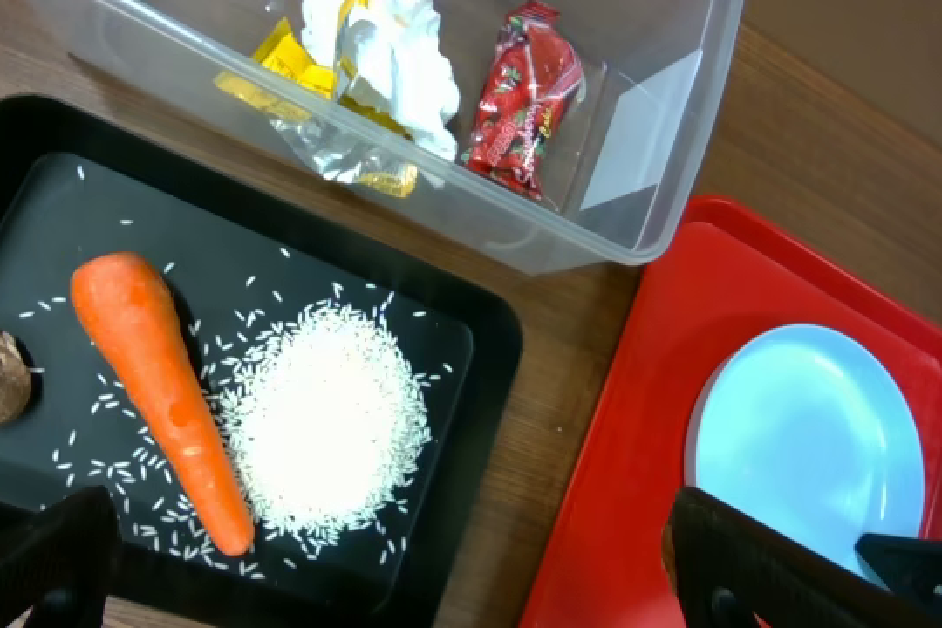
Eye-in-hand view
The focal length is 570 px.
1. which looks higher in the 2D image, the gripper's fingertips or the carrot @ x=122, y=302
The carrot @ x=122, y=302 is higher in the 2D image.
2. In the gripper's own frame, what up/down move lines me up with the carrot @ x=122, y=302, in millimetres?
The up/down move of the end effector in its own frame that lines it up with the carrot @ x=122, y=302 is 30 millimetres down.
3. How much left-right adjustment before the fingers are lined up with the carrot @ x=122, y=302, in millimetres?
To be in line with the carrot @ x=122, y=302, the fingertips should slide 118 millimetres to the left.
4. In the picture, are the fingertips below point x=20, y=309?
Yes.
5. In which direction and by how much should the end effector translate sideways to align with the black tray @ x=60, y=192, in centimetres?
In the left-right direction, the black tray @ x=60, y=192 is displaced from the claw by 16.6 centimetres to the left.
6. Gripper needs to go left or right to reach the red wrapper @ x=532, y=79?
Compared with the jaws, the red wrapper @ x=532, y=79 is off to the right.
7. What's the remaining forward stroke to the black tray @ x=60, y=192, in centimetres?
Along the gripper's pointing direction, the black tray @ x=60, y=192 lies ahead of the fingertips by 20.5 centimetres.
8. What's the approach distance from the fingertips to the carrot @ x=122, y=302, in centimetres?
Measured along the approach axis, the fingertips are short of the carrot @ x=122, y=302 by 15.0 centimetres.
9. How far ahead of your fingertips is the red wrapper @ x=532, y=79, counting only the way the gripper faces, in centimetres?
Depth-wise, along the approach, the red wrapper @ x=532, y=79 lies in front of the fingers by 27.8 centimetres.
